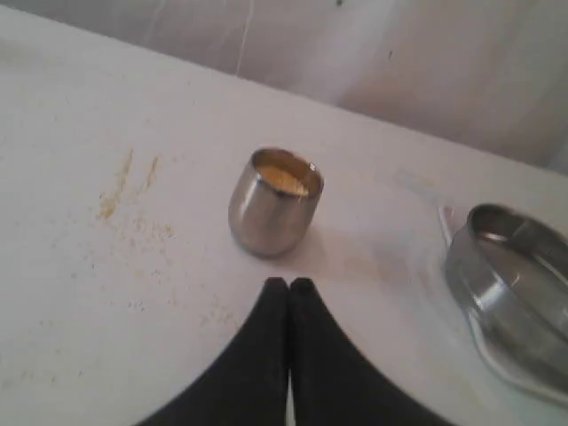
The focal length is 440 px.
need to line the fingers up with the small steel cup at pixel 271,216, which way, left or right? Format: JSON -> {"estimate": "left"}
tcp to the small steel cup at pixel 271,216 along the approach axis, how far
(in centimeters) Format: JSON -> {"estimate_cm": 21.8}
